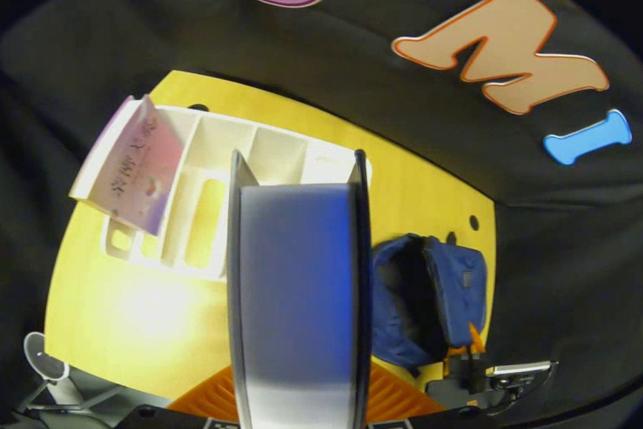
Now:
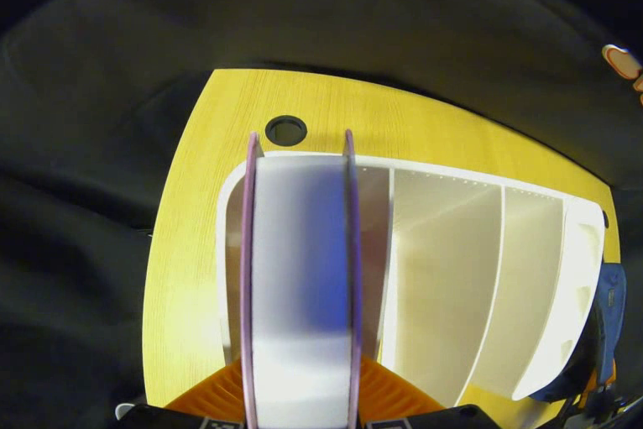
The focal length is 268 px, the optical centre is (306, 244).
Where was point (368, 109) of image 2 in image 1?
[253, 107]
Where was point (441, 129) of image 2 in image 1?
[303, 125]
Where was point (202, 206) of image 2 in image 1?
hidden
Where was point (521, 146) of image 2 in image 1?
[384, 147]
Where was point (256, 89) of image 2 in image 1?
[191, 87]
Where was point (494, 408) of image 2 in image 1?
hidden
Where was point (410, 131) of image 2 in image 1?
[276, 123]
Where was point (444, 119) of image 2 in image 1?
[310, 119]
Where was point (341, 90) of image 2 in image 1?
[241, 93]
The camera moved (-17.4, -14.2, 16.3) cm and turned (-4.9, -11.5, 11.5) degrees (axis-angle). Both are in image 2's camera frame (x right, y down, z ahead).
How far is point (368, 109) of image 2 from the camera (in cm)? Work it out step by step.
In image 1: (253, 107)
Lens distortion: too large to triangulate
Depth by eye ≈ 33.2 cm
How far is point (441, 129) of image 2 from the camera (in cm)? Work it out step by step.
In image 1: (303, 125)
Lens distortion: too large to triangulate
Depth by eye ≈ 34.2 cm
